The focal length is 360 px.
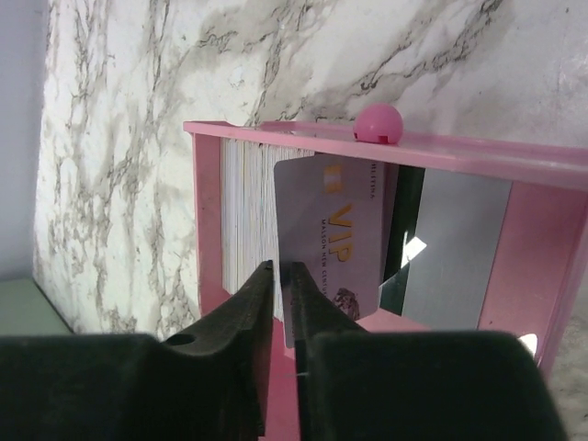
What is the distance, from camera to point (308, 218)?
0.136 meters

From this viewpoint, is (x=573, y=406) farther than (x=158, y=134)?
No

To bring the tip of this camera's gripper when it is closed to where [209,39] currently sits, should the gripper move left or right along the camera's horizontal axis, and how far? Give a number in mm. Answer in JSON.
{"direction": "left", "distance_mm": 54}

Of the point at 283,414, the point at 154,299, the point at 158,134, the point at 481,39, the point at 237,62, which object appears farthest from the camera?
the point at 154,299

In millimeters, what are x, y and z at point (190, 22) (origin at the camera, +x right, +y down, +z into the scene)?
(-75, -142, 253)

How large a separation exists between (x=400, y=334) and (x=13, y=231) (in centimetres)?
83.4

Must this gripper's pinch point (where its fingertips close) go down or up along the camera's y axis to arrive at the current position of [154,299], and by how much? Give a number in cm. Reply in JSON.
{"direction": "down", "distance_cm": 6.4}

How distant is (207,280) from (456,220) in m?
0.124

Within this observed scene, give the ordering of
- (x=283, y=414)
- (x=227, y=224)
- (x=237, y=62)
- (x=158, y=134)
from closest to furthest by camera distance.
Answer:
1. (x=227, y=224)
2. (x=283, y=414)
3. (x=237, y=62)
4. (x=158, y=134)

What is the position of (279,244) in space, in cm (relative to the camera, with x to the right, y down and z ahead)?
(-0.6, 0.8, 13.6)

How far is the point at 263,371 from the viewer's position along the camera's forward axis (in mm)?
114

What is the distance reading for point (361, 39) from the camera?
0.175m

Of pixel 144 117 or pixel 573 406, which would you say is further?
pixel 144 117

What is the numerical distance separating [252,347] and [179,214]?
251mm

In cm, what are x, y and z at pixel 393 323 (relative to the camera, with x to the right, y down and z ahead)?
(5.2, 5.4, 19.2)

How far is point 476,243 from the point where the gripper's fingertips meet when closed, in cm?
8.5

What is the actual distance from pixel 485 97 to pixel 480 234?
0.186 feet

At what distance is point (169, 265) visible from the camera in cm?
35.2

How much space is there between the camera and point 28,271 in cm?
76.3

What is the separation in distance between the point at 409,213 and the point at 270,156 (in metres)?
0.071

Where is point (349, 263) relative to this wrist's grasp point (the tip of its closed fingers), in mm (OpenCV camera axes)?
(28, -3, 1)

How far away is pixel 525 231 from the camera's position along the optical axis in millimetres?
143

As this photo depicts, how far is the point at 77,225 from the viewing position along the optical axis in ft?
1.671

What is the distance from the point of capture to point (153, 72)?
11.70 inches

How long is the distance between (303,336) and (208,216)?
4.40 inches

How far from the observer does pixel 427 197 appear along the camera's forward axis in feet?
0.534

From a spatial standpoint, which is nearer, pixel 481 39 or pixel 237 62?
pixel 481 39
